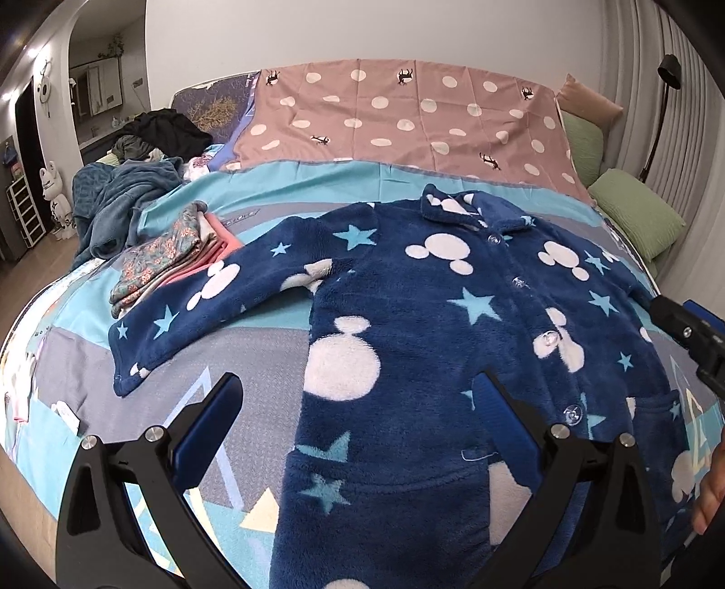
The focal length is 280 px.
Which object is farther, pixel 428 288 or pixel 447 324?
pixel 428 288

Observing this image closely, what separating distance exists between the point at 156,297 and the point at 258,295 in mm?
196

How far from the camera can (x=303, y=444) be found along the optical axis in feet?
0.501

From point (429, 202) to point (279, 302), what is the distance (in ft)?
0.820

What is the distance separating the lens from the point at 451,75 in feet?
2.949

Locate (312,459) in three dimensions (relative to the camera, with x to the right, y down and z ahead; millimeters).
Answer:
(-28, 100, 145)

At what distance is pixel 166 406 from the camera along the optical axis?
179 mm

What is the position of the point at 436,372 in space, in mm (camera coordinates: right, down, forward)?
(57, 58, 194)

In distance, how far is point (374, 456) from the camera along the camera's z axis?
0.490 ft

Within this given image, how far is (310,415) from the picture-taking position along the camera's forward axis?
16.8 cm

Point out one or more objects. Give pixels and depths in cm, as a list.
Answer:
- small navy fleece jacket (435, 326): 22.6 cm

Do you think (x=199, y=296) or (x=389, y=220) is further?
(x=389, y=220)

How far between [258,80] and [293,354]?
133.0 cm

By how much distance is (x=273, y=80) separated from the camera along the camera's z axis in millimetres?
941

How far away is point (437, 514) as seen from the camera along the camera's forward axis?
118 millimetres

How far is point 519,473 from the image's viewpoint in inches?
2.45

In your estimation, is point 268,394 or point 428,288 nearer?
point 268,394

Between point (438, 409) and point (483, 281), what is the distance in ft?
0.491
